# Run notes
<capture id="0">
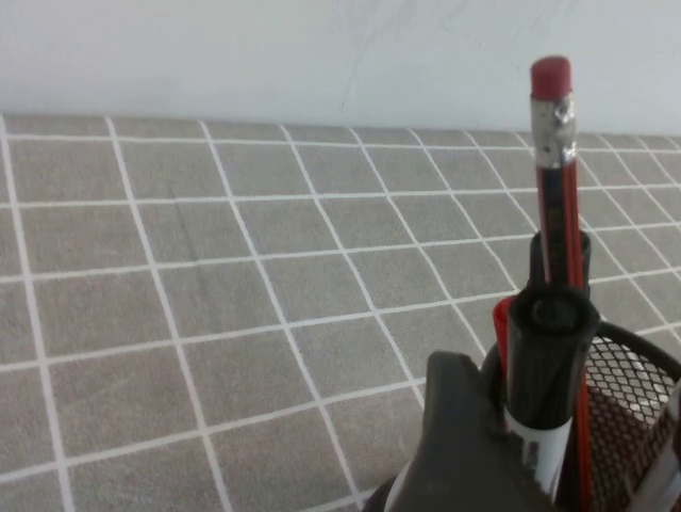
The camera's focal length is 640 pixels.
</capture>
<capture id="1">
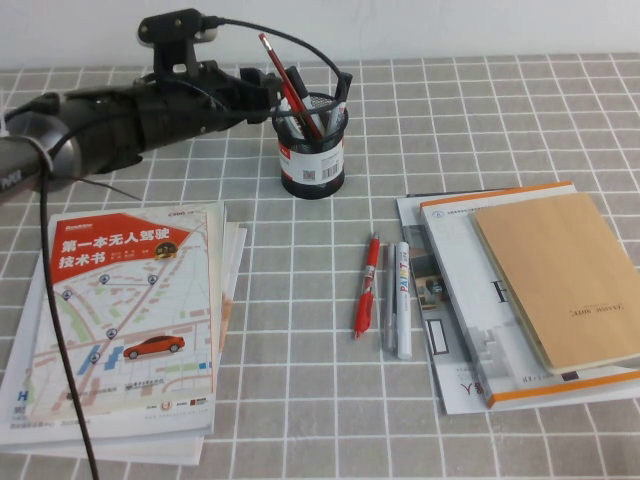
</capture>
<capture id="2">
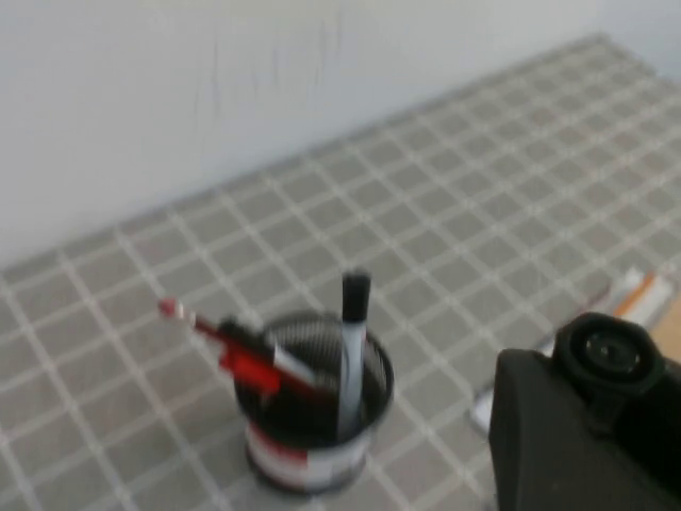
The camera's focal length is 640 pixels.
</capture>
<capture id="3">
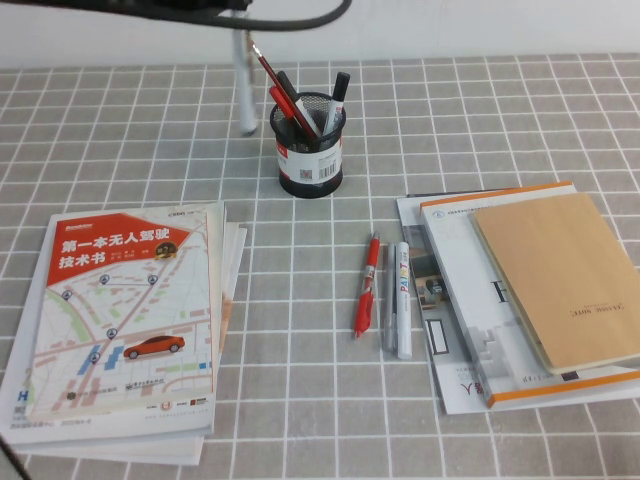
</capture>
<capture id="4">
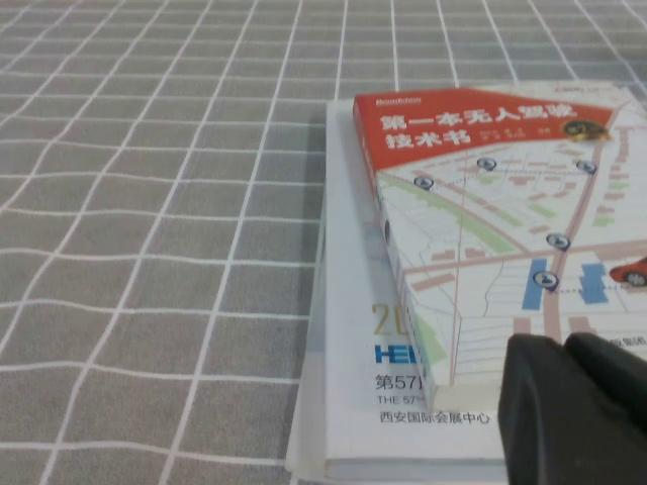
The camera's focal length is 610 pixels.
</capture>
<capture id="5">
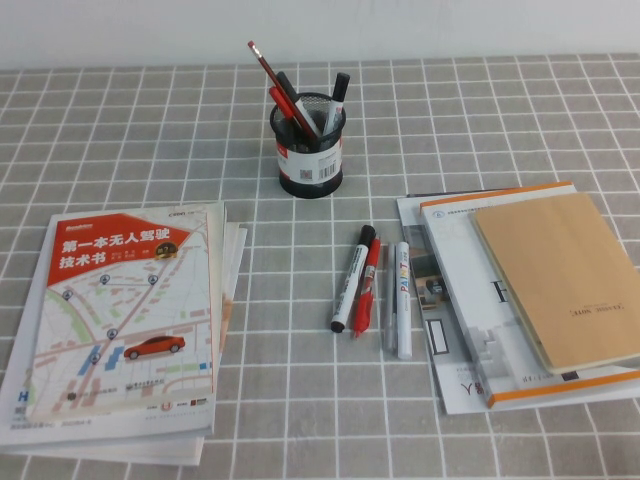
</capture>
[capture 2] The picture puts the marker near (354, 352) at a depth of 353 millimetres.
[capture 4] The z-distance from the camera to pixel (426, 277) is 271 millimetres.
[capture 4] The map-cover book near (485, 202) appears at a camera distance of 310 millimetres.
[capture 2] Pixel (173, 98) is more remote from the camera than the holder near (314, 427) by 128 millimetres.
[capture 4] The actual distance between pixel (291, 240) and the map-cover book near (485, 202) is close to 107 millimetres.
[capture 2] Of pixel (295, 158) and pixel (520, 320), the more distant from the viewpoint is pixel (295, 158).
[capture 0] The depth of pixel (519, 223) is 397 millimetres.
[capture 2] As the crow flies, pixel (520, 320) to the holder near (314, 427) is 222 millimetres.
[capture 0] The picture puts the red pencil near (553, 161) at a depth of 122 millimetres.
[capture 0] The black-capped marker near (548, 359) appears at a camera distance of 124 millimetres.
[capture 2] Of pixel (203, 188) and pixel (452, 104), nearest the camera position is pixel (203, 188).
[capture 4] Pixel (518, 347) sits 109 millimetres from the camera.
